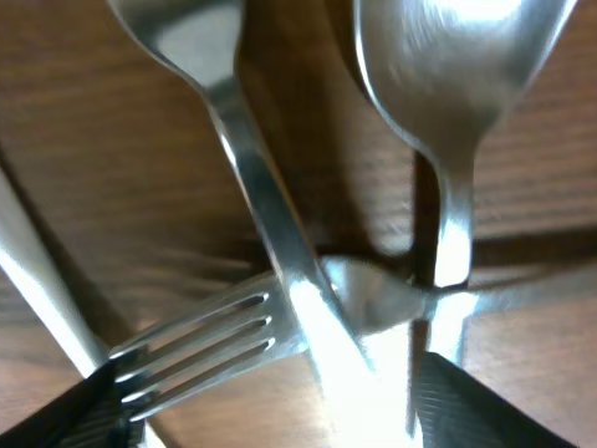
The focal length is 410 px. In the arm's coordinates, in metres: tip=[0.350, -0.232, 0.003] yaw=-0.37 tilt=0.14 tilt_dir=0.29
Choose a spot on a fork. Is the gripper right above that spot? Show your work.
Fork: pixel (200, 342)
Going straight down, the gripper lands at: (275, 357)
Offset right in the picture: about -0.018 m
Offset up in the picture: about 0.005 m
Picture right, in the arm's axes = (cos(yaw), sin(yaw)) = (cos(-0.37), sin(-0.37)) = (0.932, -0.362)
Picture up, in the arm's axes = (-sin(yaw), cos(yaw)) = (0.362, 0.932)
Move = offset right * picture right + offset up * picture up = -0.018 * (0.932, -0.362) + 0.005 * (0.362, 0.932) = (-0.015, 0.011) m
Goal = tip + move = (0.350, -0.232) + (-0.015, 0.011) = (0.335, -0.221) m
Length of the move = sqrt((-0.015)^2 + 0.011^2) = 0.019 m
Lined up (within 0.02 m)? 0.019 < 0.02, so yes
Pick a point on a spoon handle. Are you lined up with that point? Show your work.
Spoon handle: pixel (263, 198)
Going straight down, the gripper lands at: (275, 357)
Offset right in the picture: about -0.003 m
Offset up in the picture: about 0.041 m
Picture right, in the arm's axes = (cos(yaw), sin(yaw)) = (cos(-0.37), sin(-0.37)) = (0.932, -0.362)
Picture up, in the arm's axes = (-sin(yaw), cos(yaw)) = (0.362, 0.932)
Move = offset right * picture right + offset up * picture up = -0.003 * (0.932, -0.362) + 0.041 * (0.362, 0.932) = (0.012, 0.039) m
Goal = tip + move = (0.350, -0.232) + (0.012, 0.039) = (0.362, -0.193) m
Length of the move = sqrt(0.012^2 + 0.039^2) = 0.041 m
Lined up (within 0.02 m)? 0.041 >= 0.02, so no
